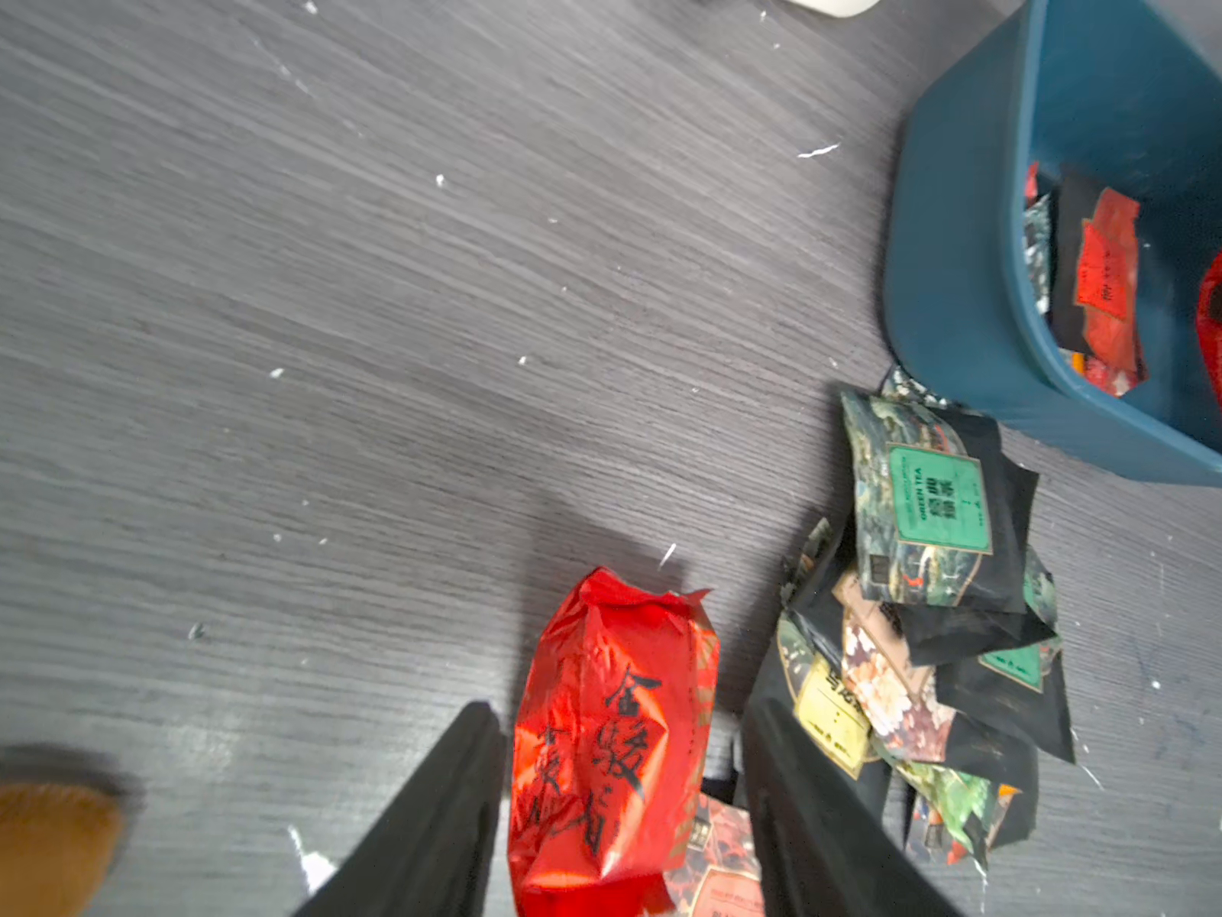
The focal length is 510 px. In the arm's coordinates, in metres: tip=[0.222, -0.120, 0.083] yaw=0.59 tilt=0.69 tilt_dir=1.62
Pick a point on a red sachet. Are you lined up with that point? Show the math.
Red sachet: at (612, 724)
Where the gripper would land if lowered vertically: (535, 655)
Offset right in the image ≈ 0.019 m
Offset up in the image ≈ -0.016 m
Image right, in the arm's axes = (cos(yaw), sin(yaw)) = (cos(0.59), sin(0.59)) = (0.831, 0.556)
Image up, in the arm's axes = (-sin(yaw), cos(yaw)) = (-0.556, 0.831)
Move = offset right * image right + offset up * image up = 0.019 * (0.831, 0.556) + (-0.016) * (-0.556, 0.831) = (0.025, -0.003) m
New position = tip + move = (0.222, -0.120) + (0.025, -0.003) = (0.247, -0.123) m
Distance to move = sqrt(0.025^2 + (-0.003)^2) = 0.025 m
Lined up (within 0.02 m)? 0.025 >= 0.02, so no
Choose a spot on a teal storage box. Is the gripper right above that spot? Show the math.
Teal storage box: at (1086, 87)
Where the gripper would land if lowered vertically: (535, 655)
Offset right in the image ≈ 0.249 m
Offset up in the image ≈ 0.218 m
Image right, in the arm's axes = (cos(yaw), sin(yaw)) = (cos(0.59), sin(0.59)) = (0.831, 0.556)
Image up, in the arm's axes = (-sin(yaw), cos(yaw)) = (-0.556, 0.831)
Move = offset right * image right + offset up * image up = 0.249 * (0.831, 0.556) + 0.218 * (-0.556, 0.831) = (0.086, 0.320) m
New position = tip + move = (0.222, -0.120) + (0.086, 0.320) = (0.308, 0.200) m
Distance to move = sqrt(0.086^2 + 0.320^2) = 0.331 m
Lined up (within 0.02 m)? 0.331 >= 0.02, so no
